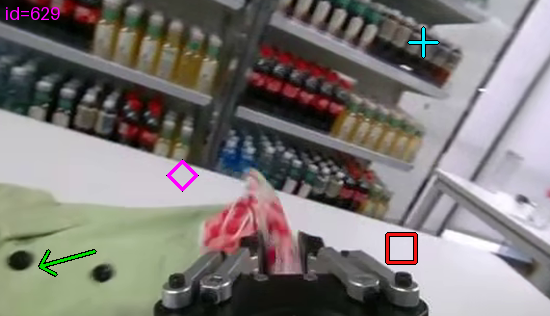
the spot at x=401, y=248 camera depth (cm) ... 54.3
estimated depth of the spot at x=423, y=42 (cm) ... 143.5
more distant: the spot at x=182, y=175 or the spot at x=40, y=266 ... spot at x=182, y=175
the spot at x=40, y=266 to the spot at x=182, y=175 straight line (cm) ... 23.2
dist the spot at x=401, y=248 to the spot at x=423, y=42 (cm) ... 115.9
